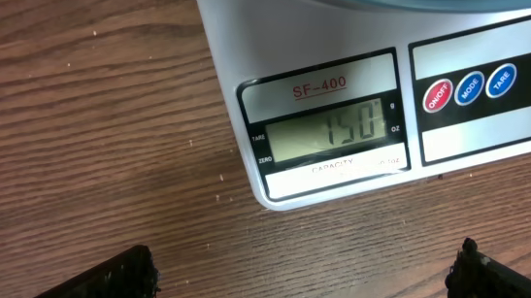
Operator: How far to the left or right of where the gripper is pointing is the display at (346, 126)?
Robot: Right 1.7cm.
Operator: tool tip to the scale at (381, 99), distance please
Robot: 7.8cm.
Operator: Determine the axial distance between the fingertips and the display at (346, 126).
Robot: 6.0cm.
